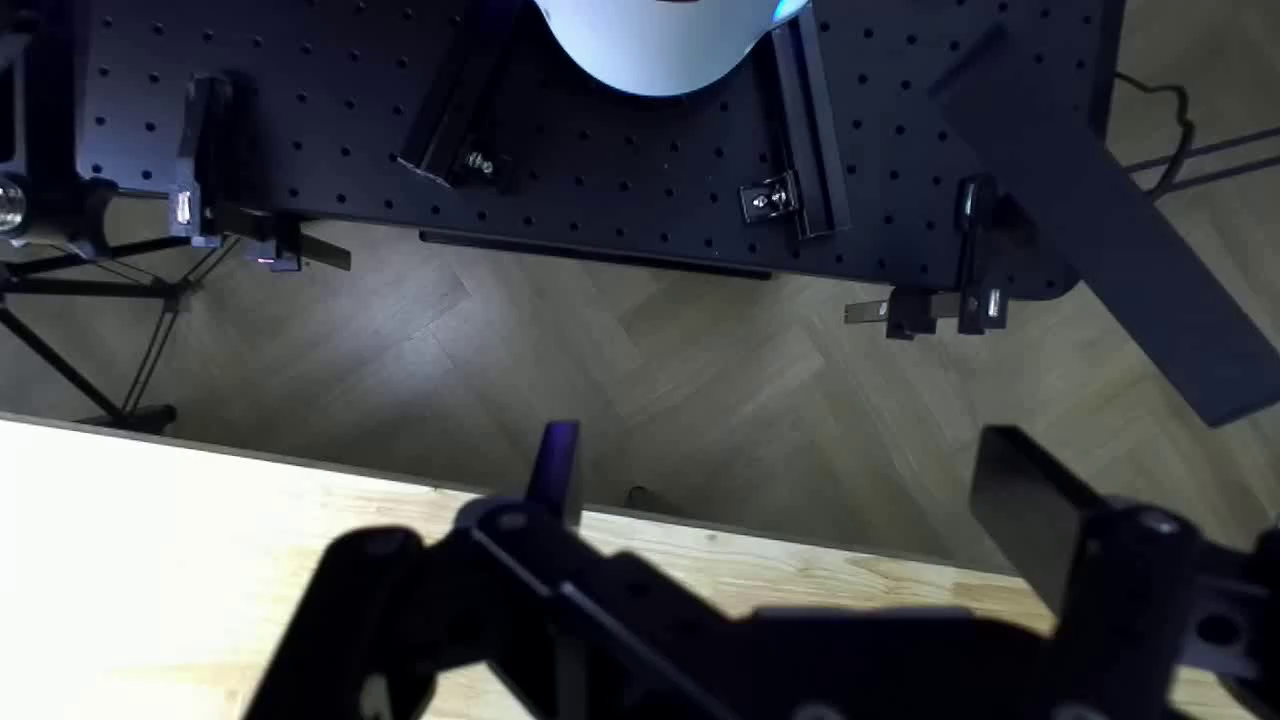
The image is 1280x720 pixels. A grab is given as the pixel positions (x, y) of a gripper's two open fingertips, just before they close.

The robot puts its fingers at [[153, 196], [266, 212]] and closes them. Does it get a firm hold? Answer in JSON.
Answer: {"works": true}

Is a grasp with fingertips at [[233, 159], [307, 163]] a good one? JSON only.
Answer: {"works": false, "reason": "misses"}

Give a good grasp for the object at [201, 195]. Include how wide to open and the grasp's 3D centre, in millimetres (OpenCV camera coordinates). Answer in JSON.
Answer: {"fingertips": [[165, 169], [257, 182]], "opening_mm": 59, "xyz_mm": [-282, -122, 479]}

